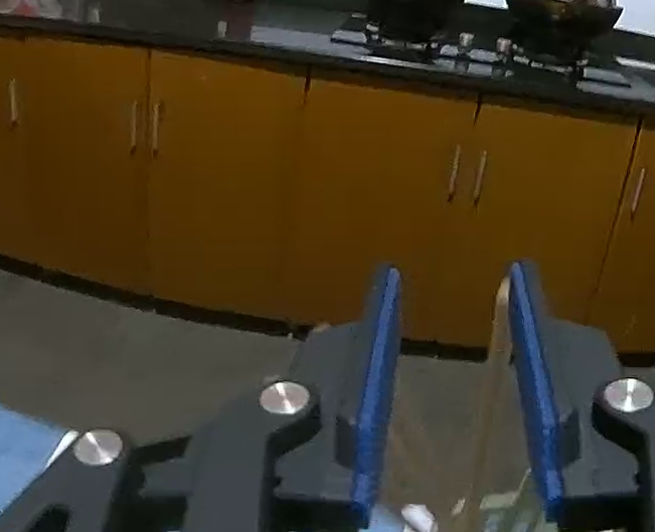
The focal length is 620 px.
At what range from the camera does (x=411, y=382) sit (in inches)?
59.95

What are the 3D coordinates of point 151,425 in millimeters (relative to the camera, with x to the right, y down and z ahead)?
(-396, 363, 1307)

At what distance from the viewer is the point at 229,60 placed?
131.9cm

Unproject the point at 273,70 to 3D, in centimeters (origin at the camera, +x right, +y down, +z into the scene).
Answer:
(-12.8, -42.3, 131.6)

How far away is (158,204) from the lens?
152.3 cm

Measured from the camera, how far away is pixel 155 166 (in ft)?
4.830

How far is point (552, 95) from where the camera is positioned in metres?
1.244

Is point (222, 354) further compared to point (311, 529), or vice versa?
point (222, 354)

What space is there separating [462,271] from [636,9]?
3.323 ft

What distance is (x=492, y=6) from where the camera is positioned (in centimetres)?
168.1

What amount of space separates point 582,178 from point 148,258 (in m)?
1.116

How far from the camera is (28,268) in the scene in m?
1.738

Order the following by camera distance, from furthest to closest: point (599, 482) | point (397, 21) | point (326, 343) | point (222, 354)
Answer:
point (222, 354)
point (397, 21)
point (326, 343)
point (599, 482)

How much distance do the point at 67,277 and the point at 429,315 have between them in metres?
1.044

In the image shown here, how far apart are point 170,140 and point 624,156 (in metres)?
1.073

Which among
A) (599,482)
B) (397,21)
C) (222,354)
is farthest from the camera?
(222,354)

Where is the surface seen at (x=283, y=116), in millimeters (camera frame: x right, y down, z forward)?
(-104, -332, 1362)

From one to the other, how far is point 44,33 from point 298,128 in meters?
0.701

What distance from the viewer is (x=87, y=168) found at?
4.944 ft

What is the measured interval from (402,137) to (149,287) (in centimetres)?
81.2

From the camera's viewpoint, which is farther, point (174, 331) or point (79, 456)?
point (174, 331)

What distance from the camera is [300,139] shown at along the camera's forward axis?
138.2 centimetres
